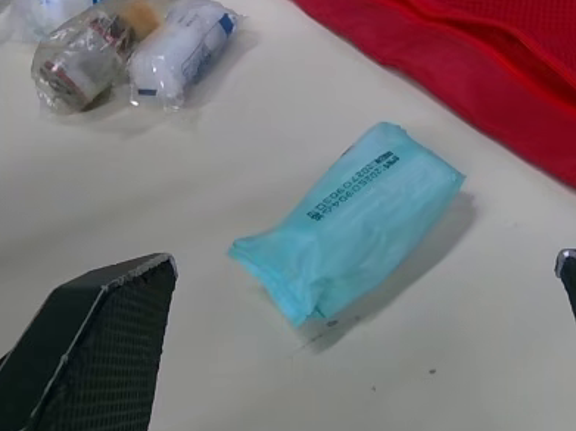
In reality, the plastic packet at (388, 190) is 42 millimeters wide.
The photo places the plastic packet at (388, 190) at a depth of 208 millimeters.
